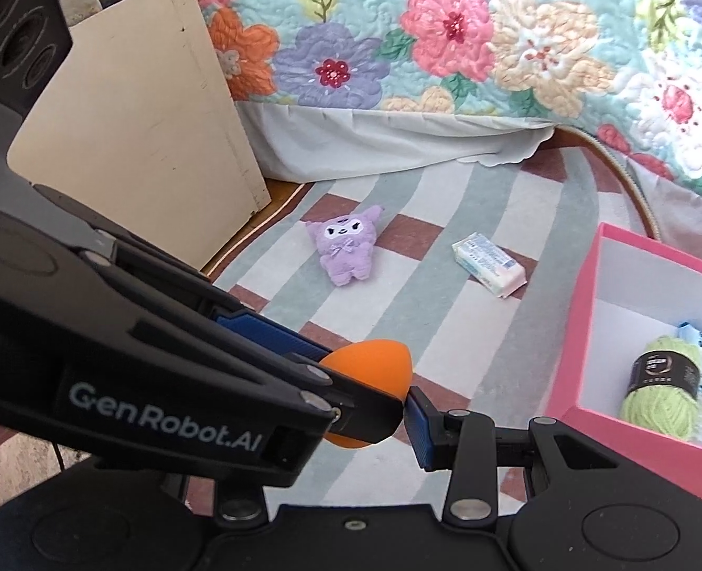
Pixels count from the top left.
The spot at pixel (79, 190) is at a depth of 34.8 cm.
Between the spot at pixel (239, 370) and the spot at pixel (380, 432), the object deeper in the scene is the spot at pixel (380, 432).
The distance from the camera to the spot at pixel (140, 86) is 36.5 cm.
Straight-line distance, the spot at pixel (79, 190) to the spot at pixel (643, 192): 63.2 cm.
